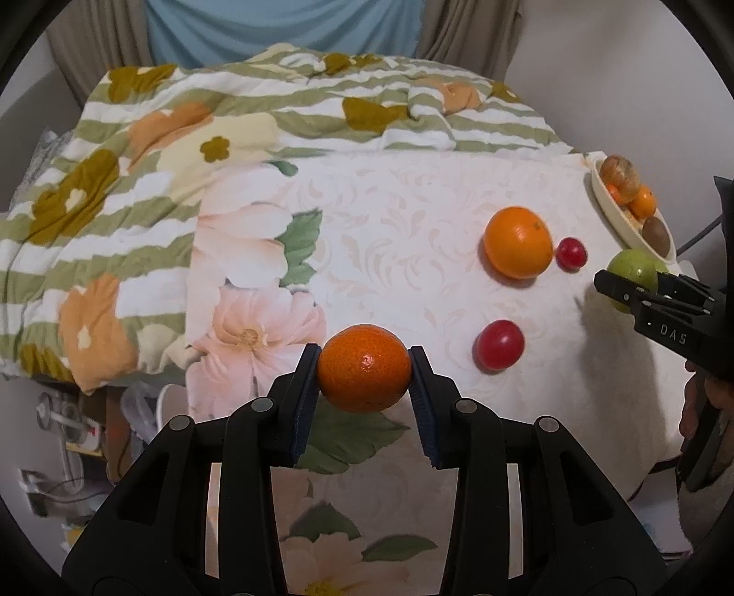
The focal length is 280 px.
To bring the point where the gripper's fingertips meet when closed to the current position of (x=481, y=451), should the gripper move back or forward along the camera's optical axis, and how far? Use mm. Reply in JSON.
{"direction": "back", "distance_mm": 75}

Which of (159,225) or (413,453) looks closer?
(413,453)

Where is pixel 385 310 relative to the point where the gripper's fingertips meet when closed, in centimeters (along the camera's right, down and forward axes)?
(1.3, -1.6, 5.1)

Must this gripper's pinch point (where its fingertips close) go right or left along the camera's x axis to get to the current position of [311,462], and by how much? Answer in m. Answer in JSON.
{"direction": "left", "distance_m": 0.030}

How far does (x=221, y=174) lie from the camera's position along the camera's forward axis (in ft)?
0.756

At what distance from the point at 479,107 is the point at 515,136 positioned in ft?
0.555

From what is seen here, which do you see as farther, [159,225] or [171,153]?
[171,153]

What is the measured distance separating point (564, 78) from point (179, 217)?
1378 millimetres

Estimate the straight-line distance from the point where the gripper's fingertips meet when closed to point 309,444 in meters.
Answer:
0.065

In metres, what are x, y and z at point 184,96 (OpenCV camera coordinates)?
(-0.461, -0.469, 0.493)

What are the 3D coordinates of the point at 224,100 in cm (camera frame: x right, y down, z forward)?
(-37.3, -47.8, 56.8)

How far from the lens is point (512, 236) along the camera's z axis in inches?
6.89

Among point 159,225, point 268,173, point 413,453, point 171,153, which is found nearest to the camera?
point 413,453

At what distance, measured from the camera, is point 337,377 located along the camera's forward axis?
94 mm

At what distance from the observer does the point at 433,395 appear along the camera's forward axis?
0.081m

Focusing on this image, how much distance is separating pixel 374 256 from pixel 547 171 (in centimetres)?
28.1

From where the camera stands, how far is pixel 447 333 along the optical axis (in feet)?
0.583

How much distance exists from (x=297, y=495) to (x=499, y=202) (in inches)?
11.32

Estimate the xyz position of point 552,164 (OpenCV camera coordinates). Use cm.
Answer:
(26.2, -16.3, 31.0)

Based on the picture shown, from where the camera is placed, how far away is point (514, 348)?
0.151 meters

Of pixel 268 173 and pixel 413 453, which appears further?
pixel 268 173

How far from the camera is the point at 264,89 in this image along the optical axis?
0.606 meters

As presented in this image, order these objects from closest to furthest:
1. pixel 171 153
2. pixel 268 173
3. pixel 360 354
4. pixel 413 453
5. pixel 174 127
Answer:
1. pixel 360 354
2. pixel 413 453
3. pixel 268 173
4. pixel 171 153
5. pixel 174 127

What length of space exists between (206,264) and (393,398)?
6.35 inches

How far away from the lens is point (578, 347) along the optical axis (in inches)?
7.04

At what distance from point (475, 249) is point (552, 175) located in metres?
0.208

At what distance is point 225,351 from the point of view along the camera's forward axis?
15.6 centimetres
